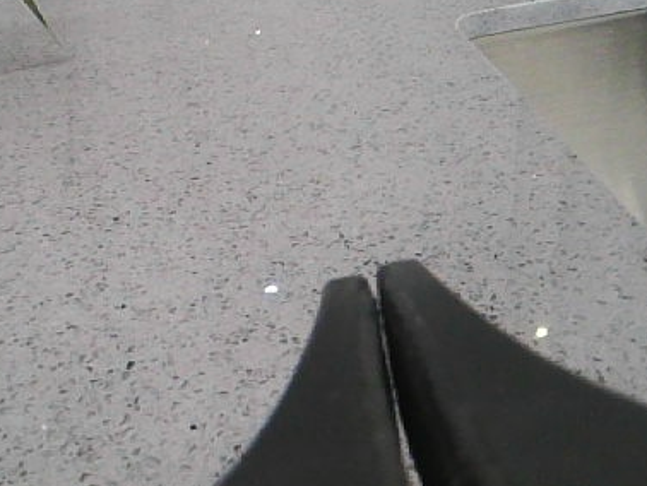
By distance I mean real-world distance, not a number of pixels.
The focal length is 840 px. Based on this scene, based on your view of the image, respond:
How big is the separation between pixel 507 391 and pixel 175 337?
191 millimetres

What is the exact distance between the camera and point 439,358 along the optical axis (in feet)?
0.281

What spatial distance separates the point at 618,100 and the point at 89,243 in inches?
13.39

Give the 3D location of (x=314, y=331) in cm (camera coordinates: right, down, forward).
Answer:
(-0.1, 1.1, 10.7)

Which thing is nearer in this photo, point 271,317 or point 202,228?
point 271,317

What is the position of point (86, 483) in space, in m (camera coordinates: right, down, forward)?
(-0.059, 0.059, 0.217)

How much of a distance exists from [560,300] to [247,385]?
0.303 ft

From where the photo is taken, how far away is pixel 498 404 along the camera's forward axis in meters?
0.074

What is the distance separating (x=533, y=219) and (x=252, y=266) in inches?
3.69

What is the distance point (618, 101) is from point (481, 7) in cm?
11.0

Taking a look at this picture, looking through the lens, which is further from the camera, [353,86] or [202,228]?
[353,86]

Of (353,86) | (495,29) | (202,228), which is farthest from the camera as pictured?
(495,29)

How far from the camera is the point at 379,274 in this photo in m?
0.119

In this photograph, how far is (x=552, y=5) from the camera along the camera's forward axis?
0.462m

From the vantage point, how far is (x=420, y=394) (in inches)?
3.41

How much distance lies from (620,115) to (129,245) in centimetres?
33.7

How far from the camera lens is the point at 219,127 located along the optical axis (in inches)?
14.44

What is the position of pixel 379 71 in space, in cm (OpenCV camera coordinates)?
(2.7, -8.2, 39.9)

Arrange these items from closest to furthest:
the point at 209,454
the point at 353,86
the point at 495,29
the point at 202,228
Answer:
the point at 209,454 < the point at 202,228 < the point at 353,86 < the point at 495,29

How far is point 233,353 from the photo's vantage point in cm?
24.9

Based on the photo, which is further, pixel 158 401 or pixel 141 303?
pixel 141 303

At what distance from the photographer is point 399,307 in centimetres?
10.0

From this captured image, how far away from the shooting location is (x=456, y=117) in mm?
350
